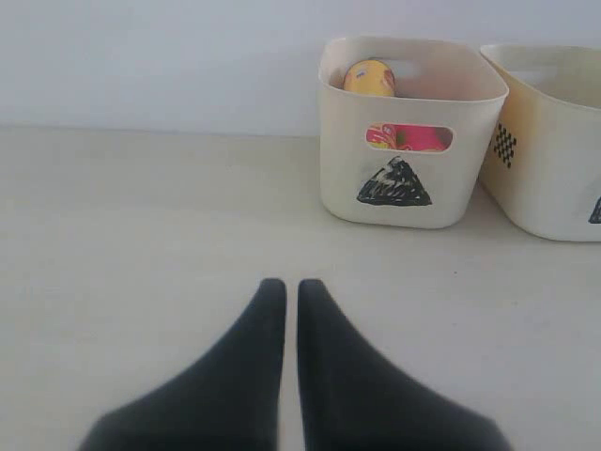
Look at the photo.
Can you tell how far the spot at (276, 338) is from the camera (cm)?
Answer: About 8.4 centimeters.
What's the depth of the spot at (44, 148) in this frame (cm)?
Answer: About 65.8 centimeters.
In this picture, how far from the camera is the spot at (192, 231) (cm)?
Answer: About 49.2 centimeters.
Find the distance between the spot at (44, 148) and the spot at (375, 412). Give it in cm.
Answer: About 71.3 centimeters.
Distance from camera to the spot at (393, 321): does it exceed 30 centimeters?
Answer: Yes.
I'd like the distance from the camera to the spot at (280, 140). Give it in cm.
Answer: About 69.6 centimeters.
